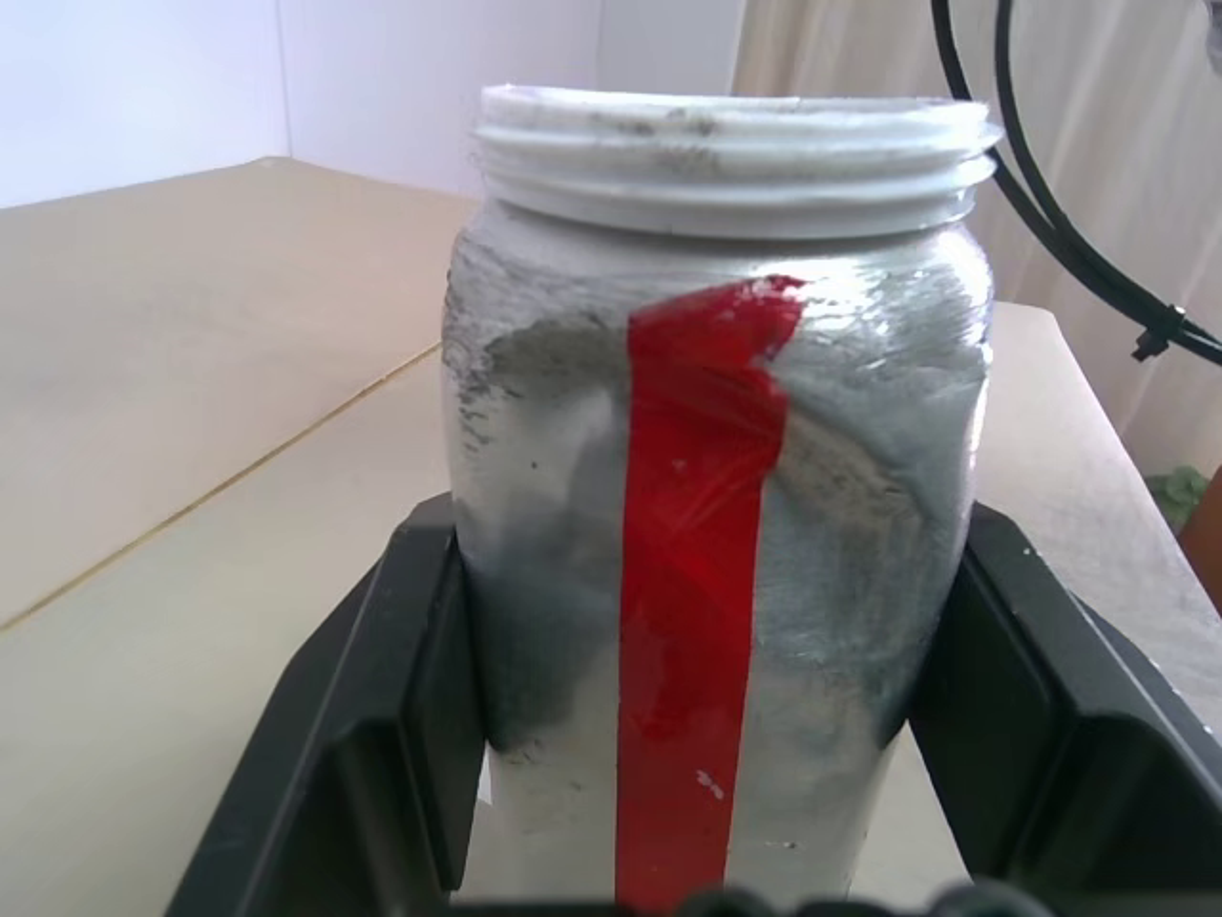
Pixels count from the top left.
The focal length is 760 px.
What is the true length of the lid at (722, 167), not its size in pixels? Roughly is fine.
Roughly 4 cm.
